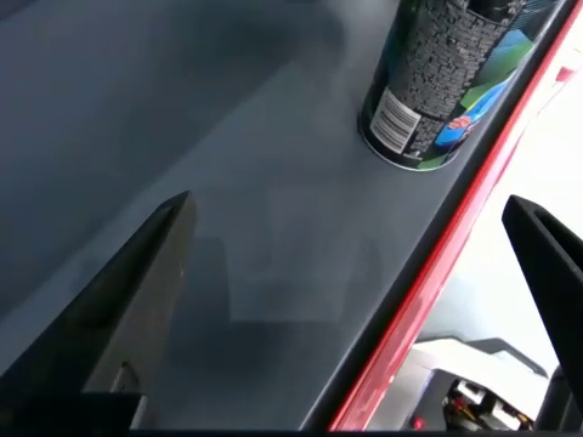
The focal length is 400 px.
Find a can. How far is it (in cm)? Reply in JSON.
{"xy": [459, 43], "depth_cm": 16.3}
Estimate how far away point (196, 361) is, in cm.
17.8
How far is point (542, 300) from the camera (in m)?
0.104
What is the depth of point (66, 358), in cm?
6.9
